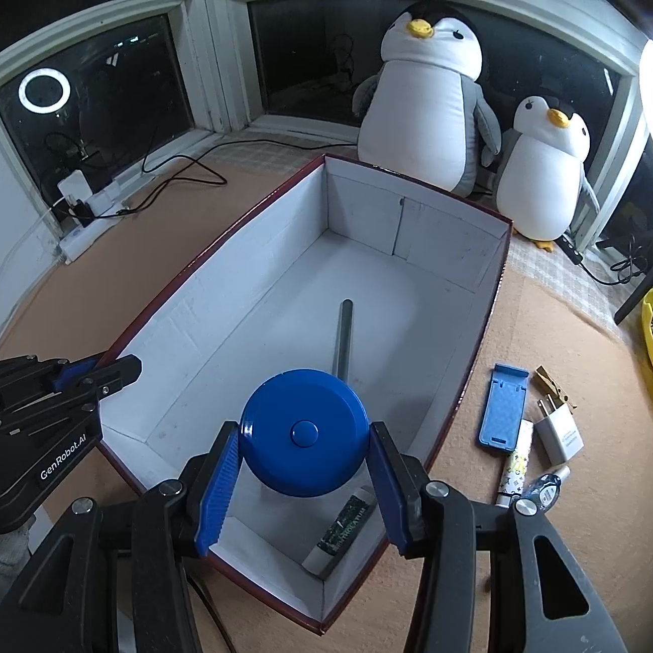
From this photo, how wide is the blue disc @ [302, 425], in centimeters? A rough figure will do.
I'd put it at 5 centimeters.

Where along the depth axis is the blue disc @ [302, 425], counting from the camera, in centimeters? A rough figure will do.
About 11 centimeters.

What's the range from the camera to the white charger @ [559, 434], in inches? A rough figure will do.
Approximately 7 inches.

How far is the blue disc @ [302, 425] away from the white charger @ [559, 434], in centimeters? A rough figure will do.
~24 centimeters

